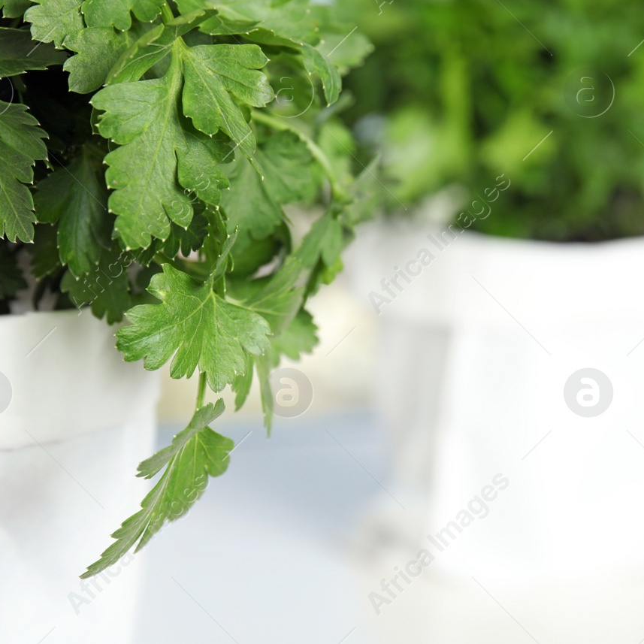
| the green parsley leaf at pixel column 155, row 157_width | 34 mm. |
